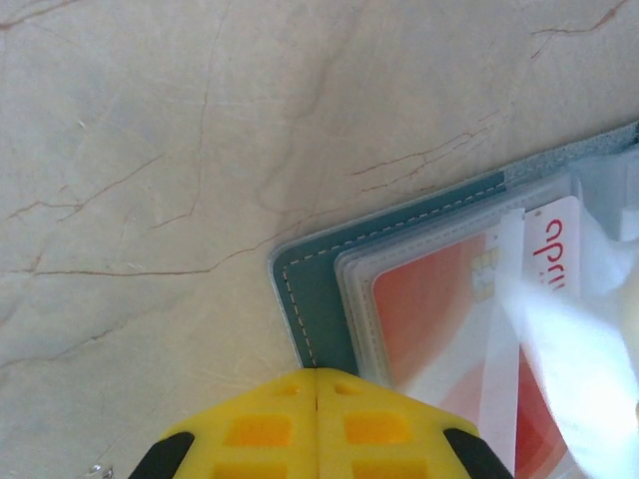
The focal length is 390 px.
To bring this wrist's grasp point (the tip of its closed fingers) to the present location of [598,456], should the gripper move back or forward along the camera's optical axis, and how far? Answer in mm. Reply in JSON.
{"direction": "forward", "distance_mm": 26}

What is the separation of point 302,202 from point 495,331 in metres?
0.05

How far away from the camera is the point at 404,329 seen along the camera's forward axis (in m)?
0.08

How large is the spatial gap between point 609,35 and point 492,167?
0.144 ft

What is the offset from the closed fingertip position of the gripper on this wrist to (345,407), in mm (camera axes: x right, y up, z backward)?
(5, 5, 22)

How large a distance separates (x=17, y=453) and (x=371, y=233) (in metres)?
0.08

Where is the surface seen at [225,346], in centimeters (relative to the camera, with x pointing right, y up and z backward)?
(-1.9, -2.3, -8.5)

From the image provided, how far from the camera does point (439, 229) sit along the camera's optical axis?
8.2 cm

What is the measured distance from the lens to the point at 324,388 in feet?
0.25

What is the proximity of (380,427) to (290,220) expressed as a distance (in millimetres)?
43

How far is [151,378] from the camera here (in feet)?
0.27

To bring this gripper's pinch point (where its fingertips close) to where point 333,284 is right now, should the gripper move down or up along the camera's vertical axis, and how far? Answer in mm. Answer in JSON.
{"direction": "up", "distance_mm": 26}

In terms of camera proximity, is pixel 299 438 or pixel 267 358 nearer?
pixel 299 438

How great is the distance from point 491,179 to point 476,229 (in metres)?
0.02

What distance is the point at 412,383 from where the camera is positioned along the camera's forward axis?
0.281ft

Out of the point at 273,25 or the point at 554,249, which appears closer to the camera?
the point at 273,25

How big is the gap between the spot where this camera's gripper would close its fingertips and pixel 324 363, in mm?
8

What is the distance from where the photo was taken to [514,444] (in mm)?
103

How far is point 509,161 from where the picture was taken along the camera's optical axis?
96 millimetres

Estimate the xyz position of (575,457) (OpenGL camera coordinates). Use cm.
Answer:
(7.7, -6.4, -11.5)

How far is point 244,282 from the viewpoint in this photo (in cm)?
8.2

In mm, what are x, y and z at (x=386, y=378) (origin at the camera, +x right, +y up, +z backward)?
(16, -30, -84)

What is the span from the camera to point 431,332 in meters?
0.08

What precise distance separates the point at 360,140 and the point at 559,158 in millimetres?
55
